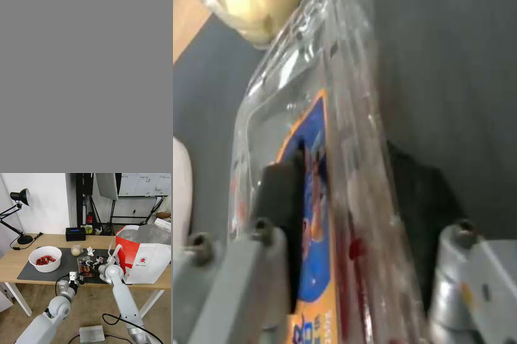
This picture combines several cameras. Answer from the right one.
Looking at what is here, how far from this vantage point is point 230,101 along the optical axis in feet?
0.854

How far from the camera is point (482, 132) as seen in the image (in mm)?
118

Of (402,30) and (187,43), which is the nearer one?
(402,30)

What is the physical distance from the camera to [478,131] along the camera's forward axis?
11.9 centimetres

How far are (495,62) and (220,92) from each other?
241 millimetres

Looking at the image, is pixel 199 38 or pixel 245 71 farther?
pixel 199 38

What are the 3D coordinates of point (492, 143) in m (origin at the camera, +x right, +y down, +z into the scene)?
(0.053, -0.008, 0.115)

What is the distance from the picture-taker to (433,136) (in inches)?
5.12

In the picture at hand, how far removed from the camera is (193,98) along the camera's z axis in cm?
33.7

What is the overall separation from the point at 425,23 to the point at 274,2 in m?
0.113

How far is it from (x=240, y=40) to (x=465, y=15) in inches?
8.23

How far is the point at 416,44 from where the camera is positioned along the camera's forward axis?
146mm

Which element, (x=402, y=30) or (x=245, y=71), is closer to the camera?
(x=402, y=30)

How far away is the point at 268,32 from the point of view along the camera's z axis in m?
0.218

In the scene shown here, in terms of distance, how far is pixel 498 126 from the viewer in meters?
0.115

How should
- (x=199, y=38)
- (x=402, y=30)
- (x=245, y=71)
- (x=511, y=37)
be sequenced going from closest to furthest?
(x=511, y=37), (x=402, y=30), (x=245, y=71), (x=199, y=38)

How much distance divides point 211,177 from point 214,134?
3.3 centimetres

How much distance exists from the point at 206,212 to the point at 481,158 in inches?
8.61

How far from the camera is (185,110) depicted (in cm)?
34.6

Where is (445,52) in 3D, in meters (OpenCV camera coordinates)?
(0.043, -0.039, 0.135)

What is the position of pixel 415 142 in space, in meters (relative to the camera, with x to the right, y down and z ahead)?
(0.029, -0.010, 0.135)

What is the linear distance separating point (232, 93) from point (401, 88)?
0.172 metres

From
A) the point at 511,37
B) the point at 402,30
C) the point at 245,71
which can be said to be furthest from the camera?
the point at 245,71
